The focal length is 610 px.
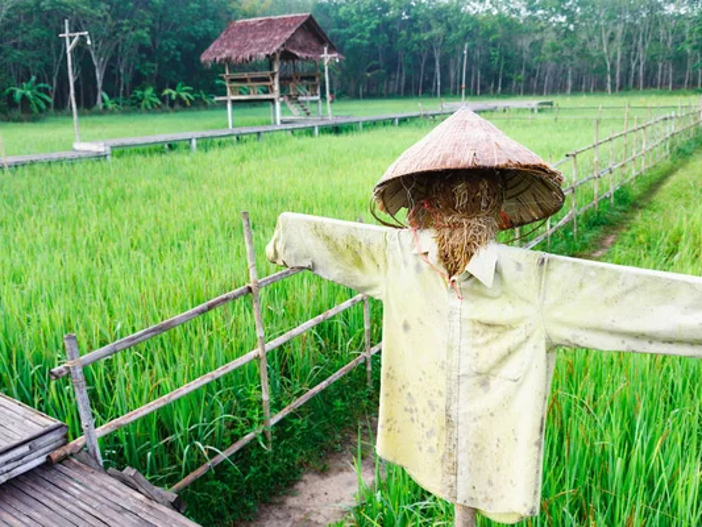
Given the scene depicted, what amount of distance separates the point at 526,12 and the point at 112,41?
28.8 metres

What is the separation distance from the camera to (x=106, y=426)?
2.10m

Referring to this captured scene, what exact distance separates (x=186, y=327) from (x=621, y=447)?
203 centimetres

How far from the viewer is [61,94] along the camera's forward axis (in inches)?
1078

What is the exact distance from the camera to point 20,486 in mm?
1941

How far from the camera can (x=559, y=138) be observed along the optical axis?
12.2 metres

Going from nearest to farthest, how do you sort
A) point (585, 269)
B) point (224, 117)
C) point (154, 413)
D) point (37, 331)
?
point (585, 269), point (154, 413), point (37, 331), point (224, 117)

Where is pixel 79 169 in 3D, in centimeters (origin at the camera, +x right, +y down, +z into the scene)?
(-396, -137, 882)

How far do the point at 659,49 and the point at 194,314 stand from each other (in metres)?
39.8

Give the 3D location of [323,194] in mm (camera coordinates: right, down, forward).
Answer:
(-297, -741, 6488)

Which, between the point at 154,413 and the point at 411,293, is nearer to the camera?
the point at 411,293

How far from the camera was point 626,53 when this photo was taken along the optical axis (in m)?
37.6

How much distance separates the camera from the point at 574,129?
48.1 feet

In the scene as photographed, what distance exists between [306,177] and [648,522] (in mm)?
6577

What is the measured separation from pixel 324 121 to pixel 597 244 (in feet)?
37.9

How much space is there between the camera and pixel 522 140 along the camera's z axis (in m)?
12.2

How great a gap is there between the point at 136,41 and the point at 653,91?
89.1 ft

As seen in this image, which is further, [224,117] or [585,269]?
[224,117]

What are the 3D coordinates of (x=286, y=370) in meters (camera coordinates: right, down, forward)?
(-0.34, 0.57, 3.19)

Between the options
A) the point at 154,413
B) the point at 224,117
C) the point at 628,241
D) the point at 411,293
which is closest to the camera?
the point at 411,293

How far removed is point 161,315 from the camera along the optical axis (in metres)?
3.23

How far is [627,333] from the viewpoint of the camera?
1.28 metres

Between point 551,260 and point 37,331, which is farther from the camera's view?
point 37,331
